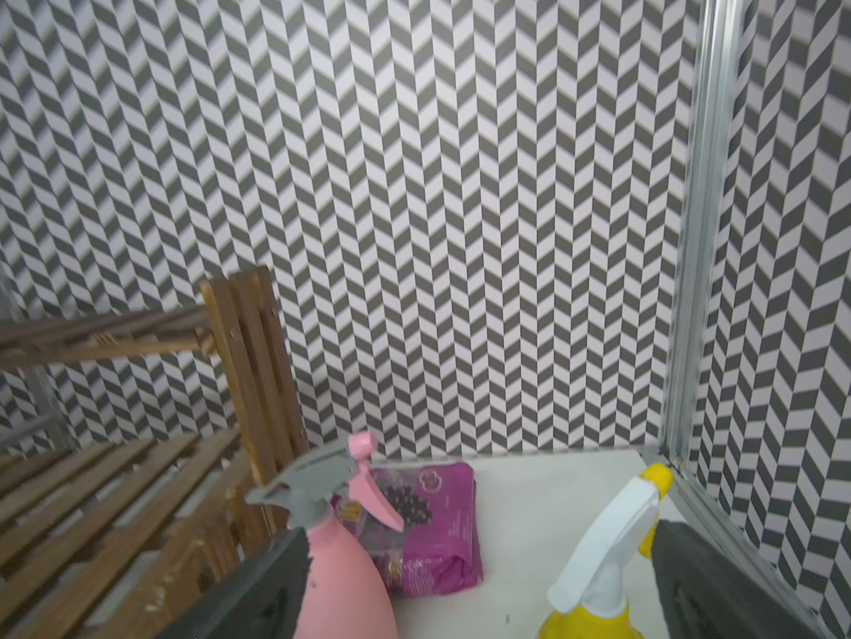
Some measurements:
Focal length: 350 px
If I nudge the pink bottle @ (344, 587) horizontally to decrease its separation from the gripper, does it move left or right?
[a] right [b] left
[a] right
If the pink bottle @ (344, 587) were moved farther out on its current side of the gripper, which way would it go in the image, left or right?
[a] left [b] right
[a] left
